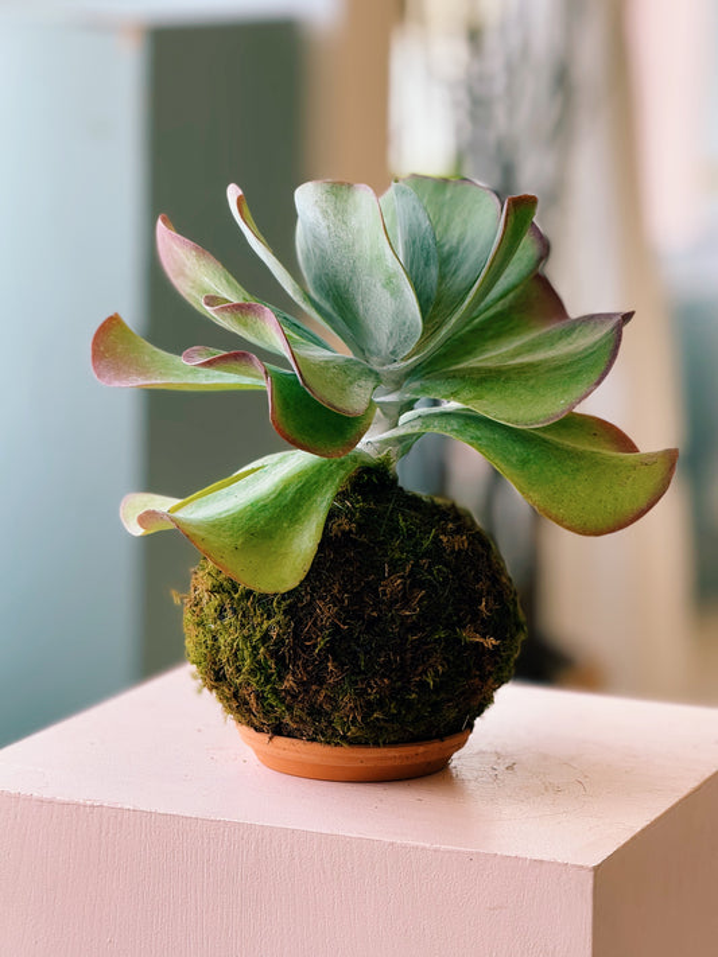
Q1. Find the depth of the green leaf with red edge at (557, 463). I need it in centimeters.
A1. About 67.6 cm

Q2. Along the viewing direction, how far away is the pale green leaf at (263, 518) (centimeters)?
A2. About 64.5 cm

Q3. Please tell me the depth of the kokedama as seen from the camera. I need it in centimeters.
A3. About 67.3 cm

Q4. How much is the distance from the spot at (237, 649) to the pale green leaf at (263, 518) (centimeters)?
A4. About 5.5 cm

Q5. Quick one: depth of the terracotta saucer (centimeters)?
A5. About 67.7 cm

Q6. For this image, determine the depth of the spot at (439, 360). I need it in centimeters.
A6. About 68.7 cm

Q7. What depth does the camera see the moss ball at (centimeters)?
A7. About 65.5 cm

Q8. Give the 3D distance separating the kokedama at (332, 504) and the moss ball at (365, 626). I need it in centimeters.
A8. About 5.0 cm

